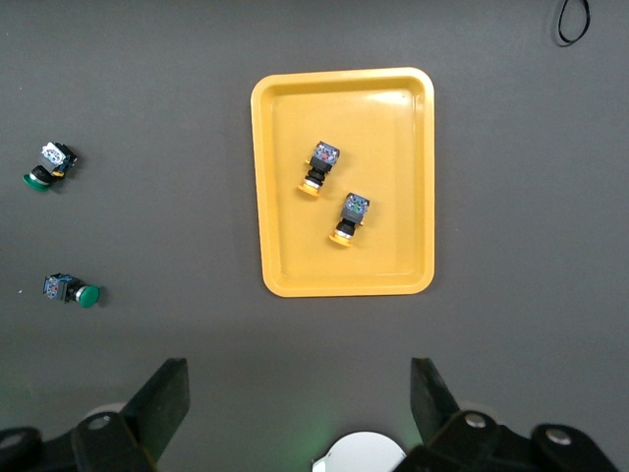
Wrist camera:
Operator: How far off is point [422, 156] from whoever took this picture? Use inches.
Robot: 22.2 inches
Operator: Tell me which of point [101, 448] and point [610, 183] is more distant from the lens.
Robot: point [610, 183]
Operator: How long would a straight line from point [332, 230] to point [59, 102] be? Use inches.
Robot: 19.2 inches
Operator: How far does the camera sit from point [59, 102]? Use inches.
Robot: 23.9 inches
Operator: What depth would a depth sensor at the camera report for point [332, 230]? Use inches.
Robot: 23.9 inches
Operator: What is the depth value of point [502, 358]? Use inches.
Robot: 24.5 inches
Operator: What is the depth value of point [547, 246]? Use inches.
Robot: 23.2 inches
